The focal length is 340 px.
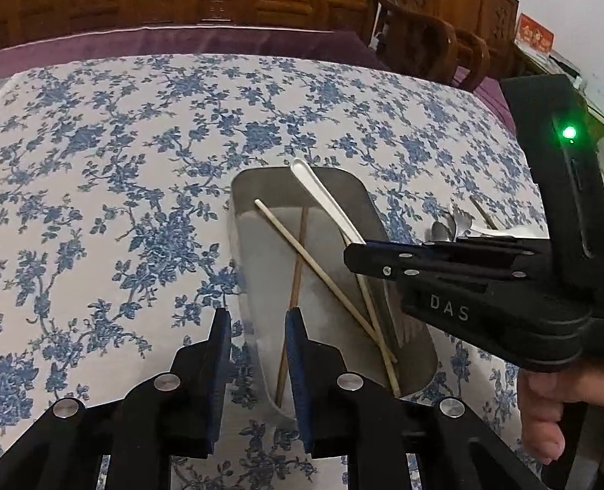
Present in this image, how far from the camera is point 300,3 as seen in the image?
1.009m

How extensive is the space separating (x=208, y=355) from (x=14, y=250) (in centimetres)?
28.2

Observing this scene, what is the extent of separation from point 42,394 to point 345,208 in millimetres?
312

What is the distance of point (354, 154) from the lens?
1.400 ft

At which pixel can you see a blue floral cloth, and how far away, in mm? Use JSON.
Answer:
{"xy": [69, 219], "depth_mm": 273}

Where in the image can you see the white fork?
(323, 197)

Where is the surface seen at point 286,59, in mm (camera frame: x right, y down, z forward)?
(-20, -363, 586)

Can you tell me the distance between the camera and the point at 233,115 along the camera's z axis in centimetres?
42.7

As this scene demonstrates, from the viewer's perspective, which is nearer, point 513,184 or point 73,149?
point 73,149

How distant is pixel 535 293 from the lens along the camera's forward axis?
3.86 inches

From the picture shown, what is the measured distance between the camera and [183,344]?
235 millimetres

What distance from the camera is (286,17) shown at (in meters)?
1.033

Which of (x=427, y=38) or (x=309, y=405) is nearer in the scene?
(x=309, y=405)

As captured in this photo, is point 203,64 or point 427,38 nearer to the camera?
point 203,64

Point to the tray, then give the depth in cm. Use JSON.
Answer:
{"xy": [254, 246], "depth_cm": 30.1}

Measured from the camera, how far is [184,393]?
7.8 cm

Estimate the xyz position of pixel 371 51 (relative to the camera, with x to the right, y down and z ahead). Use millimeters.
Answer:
(275, -702, 1067)

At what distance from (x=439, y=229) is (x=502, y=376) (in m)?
0.182

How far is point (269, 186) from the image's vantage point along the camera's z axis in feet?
1.012

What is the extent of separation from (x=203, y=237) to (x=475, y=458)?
0.279 m
